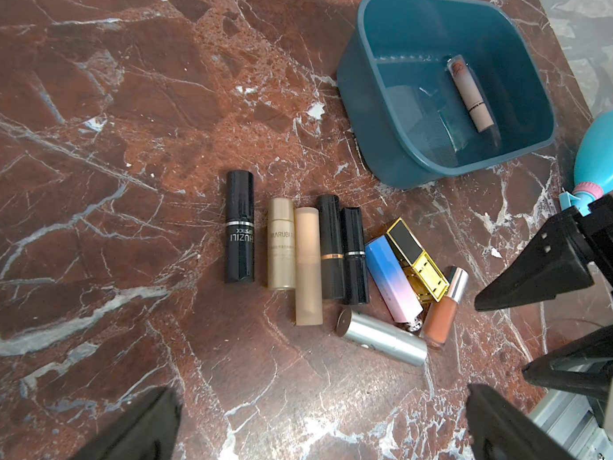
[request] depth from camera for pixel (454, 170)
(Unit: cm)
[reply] 23.5
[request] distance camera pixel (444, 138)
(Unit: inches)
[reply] 13.3
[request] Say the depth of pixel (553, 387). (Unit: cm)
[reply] 19.7
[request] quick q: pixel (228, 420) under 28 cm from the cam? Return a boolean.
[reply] True
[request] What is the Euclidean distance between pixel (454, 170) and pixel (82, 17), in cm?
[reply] 29.8
